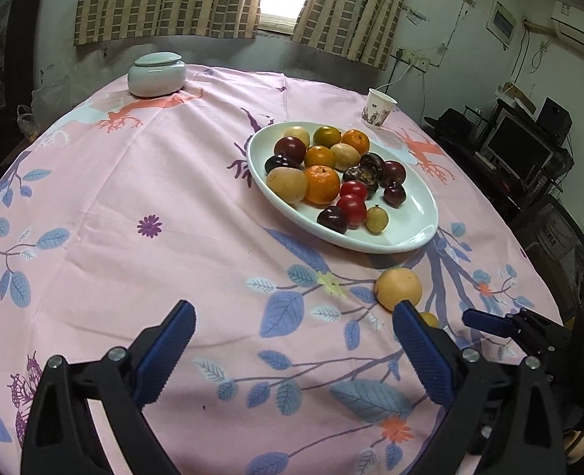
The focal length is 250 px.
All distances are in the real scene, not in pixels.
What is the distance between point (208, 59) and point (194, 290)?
1186 mm

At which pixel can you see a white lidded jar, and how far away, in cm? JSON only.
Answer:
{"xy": [157, 74], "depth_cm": 38.1}

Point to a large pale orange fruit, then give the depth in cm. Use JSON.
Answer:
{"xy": [398, 289], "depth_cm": 20.1}

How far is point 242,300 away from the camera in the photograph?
0.617 feet

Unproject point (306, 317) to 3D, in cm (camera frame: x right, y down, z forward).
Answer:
(1.2, 6.2, 19.1)

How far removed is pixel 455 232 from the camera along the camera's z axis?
1.055 ft

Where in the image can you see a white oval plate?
[416, 232]

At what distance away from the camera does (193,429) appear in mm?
115

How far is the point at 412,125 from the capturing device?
0.61 m

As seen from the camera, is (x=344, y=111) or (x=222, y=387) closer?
(x=222, y=387)

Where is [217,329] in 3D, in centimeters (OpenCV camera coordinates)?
(-5.3, 6.6, 16.7)

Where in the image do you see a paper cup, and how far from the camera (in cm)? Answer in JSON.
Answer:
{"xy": [378, 108], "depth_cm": 49.1}

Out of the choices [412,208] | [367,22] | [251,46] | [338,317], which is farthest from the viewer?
[251,46]

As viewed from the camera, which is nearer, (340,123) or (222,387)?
(222,387)

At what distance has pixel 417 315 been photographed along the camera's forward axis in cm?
9.6

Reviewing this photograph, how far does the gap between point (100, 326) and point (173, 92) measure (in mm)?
512

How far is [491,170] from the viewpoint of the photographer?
0.91 m

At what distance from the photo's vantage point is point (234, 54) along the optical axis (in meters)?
0.92

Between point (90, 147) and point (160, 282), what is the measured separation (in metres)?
0.26

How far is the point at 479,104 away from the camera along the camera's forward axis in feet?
3.64

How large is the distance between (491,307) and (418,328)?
25.2 centimetres
